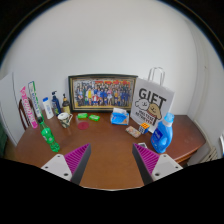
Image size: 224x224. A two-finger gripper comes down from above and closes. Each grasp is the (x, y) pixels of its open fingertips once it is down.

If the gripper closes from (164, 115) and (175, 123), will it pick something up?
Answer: Yes

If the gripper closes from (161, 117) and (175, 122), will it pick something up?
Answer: Yes

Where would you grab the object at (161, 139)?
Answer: [[162, 115], [173, 124]]

